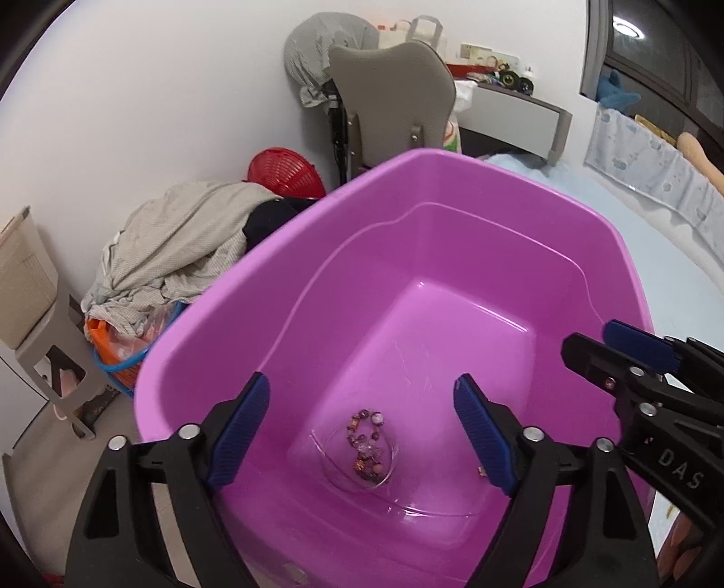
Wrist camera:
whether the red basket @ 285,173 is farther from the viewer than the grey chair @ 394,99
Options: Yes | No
Yes
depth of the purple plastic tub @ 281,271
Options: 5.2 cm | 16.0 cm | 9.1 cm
16.0 cm
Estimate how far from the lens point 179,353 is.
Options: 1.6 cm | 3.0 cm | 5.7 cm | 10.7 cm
10.7 cm
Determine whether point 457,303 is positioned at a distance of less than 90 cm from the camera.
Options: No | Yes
Yes
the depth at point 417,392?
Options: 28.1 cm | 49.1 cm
28.1 cm
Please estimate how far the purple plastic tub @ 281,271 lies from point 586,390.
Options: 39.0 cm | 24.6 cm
24.6 cm
